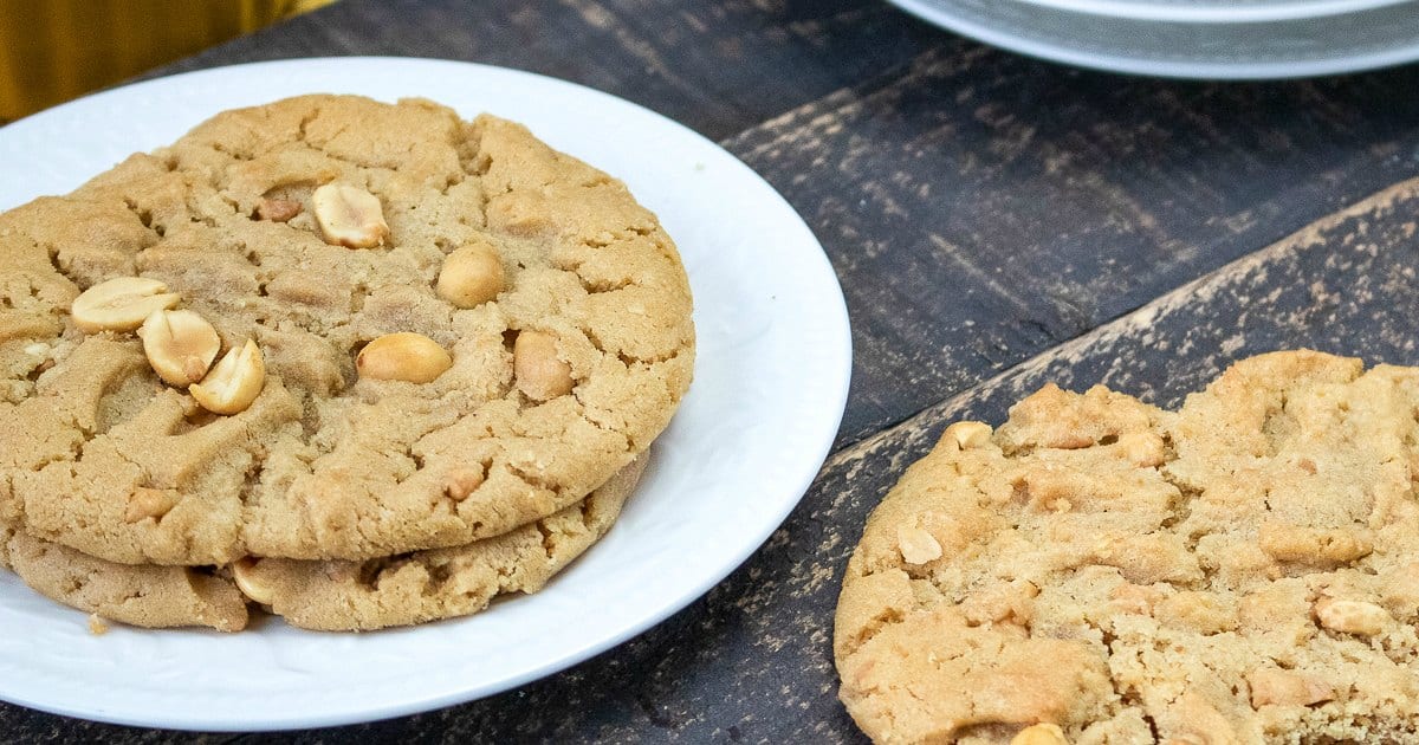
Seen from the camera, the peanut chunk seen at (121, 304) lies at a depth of 30 centimeters.
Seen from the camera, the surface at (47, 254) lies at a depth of 31 centimeters.
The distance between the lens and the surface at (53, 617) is 28 centimeters.
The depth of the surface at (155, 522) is 27 centimeters.
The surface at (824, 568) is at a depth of 31 centimeters.
